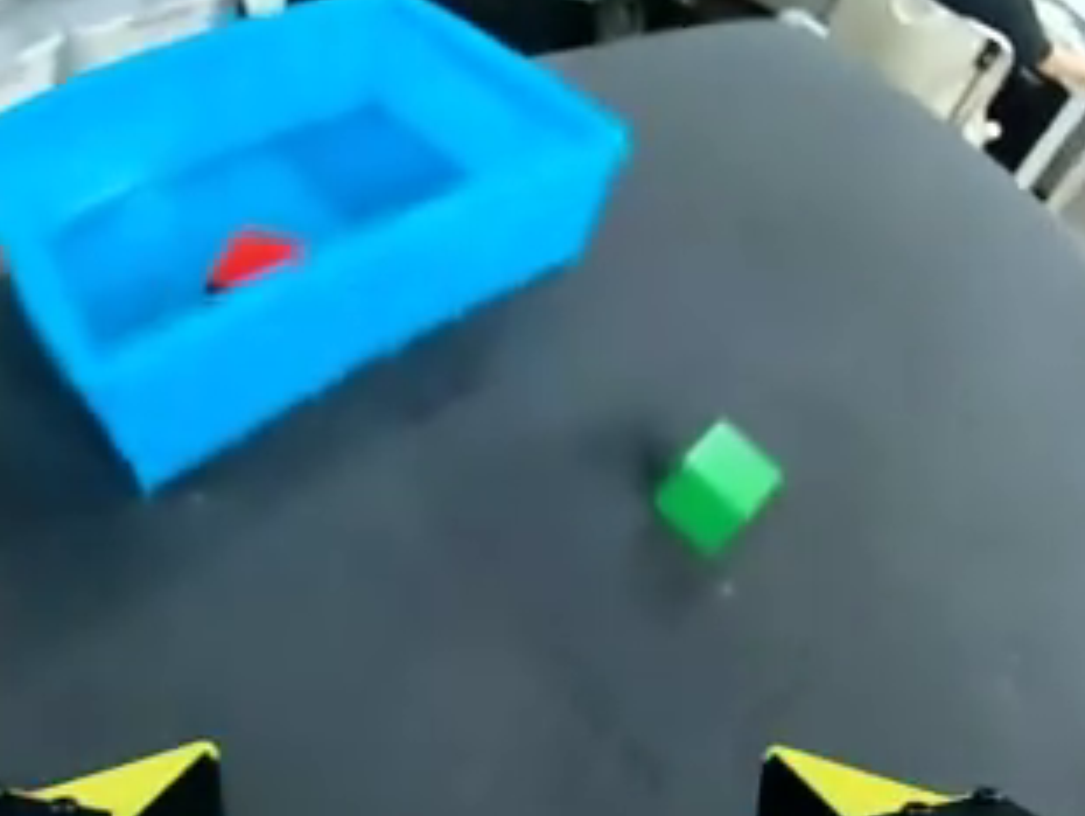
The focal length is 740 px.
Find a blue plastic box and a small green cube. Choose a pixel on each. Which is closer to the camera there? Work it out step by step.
Blue plastic box: at (253, 110), depth ≈ 31.6 cm
Small green cube: at (726, 478), depth ≈ 24.8 cm
Comparison: 24.8 < 31.6
Closer: small green cube
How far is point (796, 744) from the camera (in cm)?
23.2
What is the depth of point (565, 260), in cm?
32.4
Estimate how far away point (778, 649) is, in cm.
25.0
